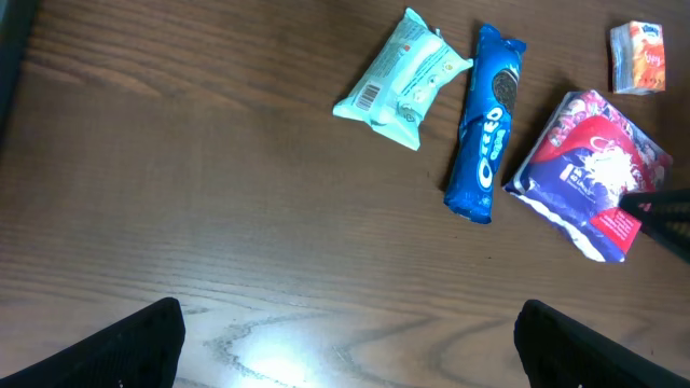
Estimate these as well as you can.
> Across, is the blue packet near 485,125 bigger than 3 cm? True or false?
true
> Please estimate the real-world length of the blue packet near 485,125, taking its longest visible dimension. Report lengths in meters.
approximately 0.180 m
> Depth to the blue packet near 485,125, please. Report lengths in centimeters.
approximately 33.4 cm
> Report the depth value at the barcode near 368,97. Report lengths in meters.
approximately 0.310 m
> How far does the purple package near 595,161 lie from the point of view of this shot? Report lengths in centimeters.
approximately 32.7 cm
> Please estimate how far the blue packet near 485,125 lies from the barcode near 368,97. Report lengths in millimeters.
approximately 118 mm
